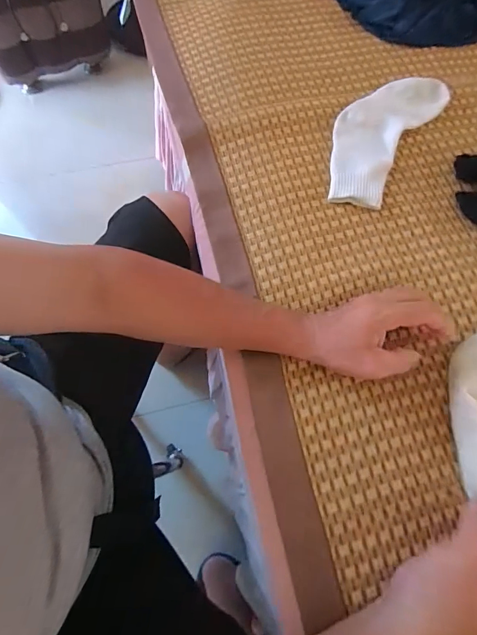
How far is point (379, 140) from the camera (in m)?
0.535
